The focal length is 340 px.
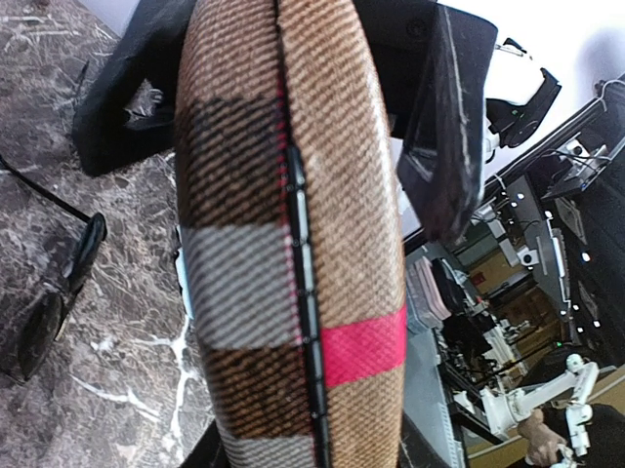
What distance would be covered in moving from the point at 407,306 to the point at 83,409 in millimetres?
685

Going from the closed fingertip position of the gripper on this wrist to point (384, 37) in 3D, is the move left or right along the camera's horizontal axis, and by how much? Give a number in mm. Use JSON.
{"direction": "right", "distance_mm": 25}

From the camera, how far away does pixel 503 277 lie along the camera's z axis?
4661 mm

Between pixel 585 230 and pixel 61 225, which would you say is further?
pixel 585 230

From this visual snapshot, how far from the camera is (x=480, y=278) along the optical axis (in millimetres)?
4655

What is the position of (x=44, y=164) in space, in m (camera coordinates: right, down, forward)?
(-0.238, -0.065, 0.239)

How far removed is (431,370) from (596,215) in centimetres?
506.4

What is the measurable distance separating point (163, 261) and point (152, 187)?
0.097m

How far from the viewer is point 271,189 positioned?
46mm

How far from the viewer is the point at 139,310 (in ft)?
0.821

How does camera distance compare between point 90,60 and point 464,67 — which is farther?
point 90,60

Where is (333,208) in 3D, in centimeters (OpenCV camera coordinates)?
(0.4, -0.4, 4.7)

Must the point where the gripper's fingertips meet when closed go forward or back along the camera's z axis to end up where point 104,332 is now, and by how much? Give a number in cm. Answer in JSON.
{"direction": "forward", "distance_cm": 12.0}

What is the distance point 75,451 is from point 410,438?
0.206 meters

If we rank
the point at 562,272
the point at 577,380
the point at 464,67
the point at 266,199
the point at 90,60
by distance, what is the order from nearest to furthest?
the point at 266,199, the point at 464,67, the point at 90,60, the point at 562,272, the point at 577,380

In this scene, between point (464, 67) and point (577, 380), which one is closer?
point (464, 67)

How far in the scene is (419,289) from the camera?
739 millimetres

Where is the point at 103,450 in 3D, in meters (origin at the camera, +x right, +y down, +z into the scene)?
(-0.130, 0.140, 0.158)

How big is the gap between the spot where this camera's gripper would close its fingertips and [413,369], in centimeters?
60.8

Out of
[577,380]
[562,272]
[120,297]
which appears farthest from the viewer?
[577,380]

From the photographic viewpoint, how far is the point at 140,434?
7.35 inches

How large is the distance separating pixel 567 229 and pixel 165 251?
6104 millimetres

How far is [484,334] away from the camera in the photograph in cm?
349.4

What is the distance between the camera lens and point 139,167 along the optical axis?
1.136 feet

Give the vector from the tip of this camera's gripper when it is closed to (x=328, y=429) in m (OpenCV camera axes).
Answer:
(0.002, -0.021, -0.042)

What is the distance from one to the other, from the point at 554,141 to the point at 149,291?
82.9cm

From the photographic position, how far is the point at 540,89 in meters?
0.298
